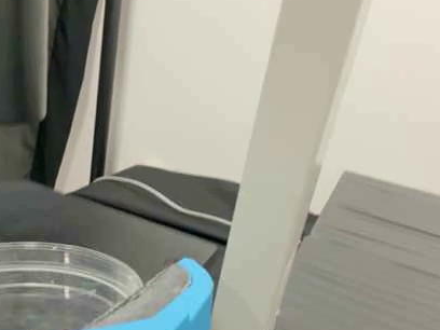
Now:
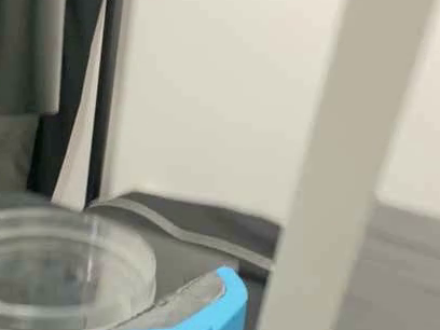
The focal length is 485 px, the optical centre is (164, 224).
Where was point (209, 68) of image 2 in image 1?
[208, 54]
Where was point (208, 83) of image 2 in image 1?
[207, 69]
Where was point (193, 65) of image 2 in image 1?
[192, 50]
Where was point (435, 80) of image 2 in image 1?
[431, 70]
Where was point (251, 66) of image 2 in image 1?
[250, 52]
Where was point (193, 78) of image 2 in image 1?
[192, 63]
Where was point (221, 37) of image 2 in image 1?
[220, 22]
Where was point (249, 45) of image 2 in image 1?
[248, 31]
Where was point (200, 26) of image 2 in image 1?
[199, 11]
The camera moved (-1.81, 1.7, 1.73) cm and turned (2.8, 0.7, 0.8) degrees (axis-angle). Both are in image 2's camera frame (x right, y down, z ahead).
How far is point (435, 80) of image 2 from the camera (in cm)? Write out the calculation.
Same point in image 1: (431, 70)
Lens distortion: small
Corrected for the turn = (431, 70) rotated by (-2.8, -0.7, -0.8) degrees = (418, 93)
Shift in x = 418 - 435 = -17 px
Pixels from centre = 418 - 164 = 254 px
Depth = (focal length * move right - pixels from centre * move ahead) / shift = (485 * (-1.81) - 254 * 1.73) / (-17) = (-877.85 - 439.42) / (-17) = -1317.27 / (-17) = 77.5 cm
